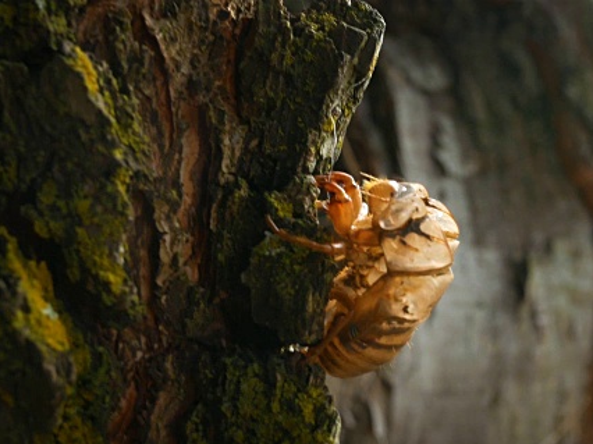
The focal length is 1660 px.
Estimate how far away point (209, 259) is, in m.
0.208
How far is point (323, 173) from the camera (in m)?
0.219
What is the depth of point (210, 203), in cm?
20.8
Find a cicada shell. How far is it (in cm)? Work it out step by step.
Position in the image: (379, 269)
Endpoints: (357, 375), (398, 183)
Size in pixels = √((398 − 357)² + (375 − 183)²) = 196 px
True size ≈ 2.6 cm
Depth = focal length × true size ÷ size in pixels = 1660 × 2.6 ÷ 196 = 22.0 cm
